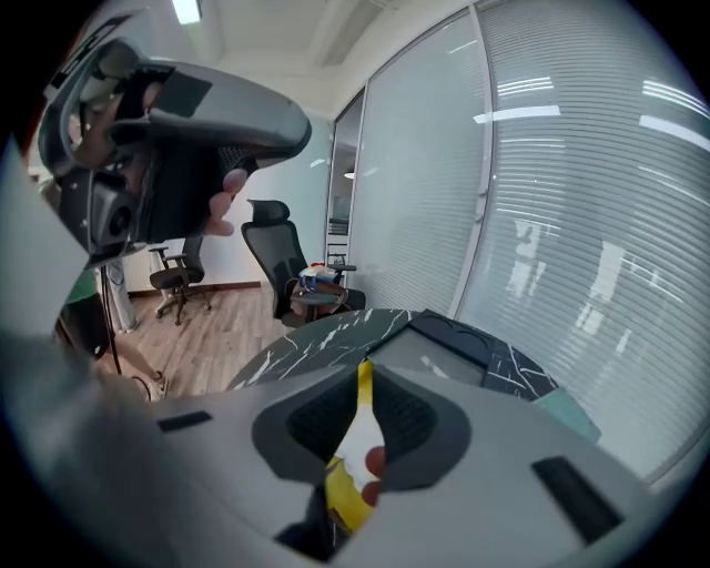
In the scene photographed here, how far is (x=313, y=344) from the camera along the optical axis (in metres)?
0.386

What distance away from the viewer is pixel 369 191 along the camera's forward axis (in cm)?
110.2

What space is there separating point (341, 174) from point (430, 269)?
192.5 centimetres

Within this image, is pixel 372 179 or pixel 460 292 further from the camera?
pixel 372 179

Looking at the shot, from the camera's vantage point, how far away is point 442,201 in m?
0.631

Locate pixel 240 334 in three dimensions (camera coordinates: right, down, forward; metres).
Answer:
(-1.051, 0.466, 1.243)

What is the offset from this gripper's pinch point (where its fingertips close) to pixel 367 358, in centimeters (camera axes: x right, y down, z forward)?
(2.1, 9.0, 18.4)

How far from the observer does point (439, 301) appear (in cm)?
69.2

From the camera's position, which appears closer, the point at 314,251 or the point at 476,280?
the point at 476,280

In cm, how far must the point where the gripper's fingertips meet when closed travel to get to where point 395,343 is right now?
25.5

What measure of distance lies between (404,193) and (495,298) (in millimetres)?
669

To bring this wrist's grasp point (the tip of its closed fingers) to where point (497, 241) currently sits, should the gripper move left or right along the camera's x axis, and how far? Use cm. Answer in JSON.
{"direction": "right", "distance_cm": 46.5}

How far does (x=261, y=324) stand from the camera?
1.418 meters

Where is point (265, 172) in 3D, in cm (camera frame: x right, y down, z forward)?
(-109.0, -125.7, 157.4)

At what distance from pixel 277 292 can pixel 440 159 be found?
1.064 m

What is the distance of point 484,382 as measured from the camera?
0.745 ft

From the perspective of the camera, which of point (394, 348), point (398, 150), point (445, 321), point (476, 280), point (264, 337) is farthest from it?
point (264, 337)

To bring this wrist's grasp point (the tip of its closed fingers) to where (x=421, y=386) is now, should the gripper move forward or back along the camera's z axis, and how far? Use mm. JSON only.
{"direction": "back", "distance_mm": 37}

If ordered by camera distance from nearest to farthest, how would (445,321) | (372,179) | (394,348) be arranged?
(394,348), (445,321), (372,179)

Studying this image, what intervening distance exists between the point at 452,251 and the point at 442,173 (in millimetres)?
343

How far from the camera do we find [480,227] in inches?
19.49

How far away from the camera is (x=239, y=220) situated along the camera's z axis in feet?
5.388

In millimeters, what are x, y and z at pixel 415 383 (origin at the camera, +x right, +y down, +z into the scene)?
(28, 51, 74)

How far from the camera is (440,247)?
2.190ft

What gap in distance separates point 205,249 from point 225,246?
261 millimetres

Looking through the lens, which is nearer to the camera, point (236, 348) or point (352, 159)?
point (236, 348)

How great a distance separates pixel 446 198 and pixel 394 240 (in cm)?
37.7
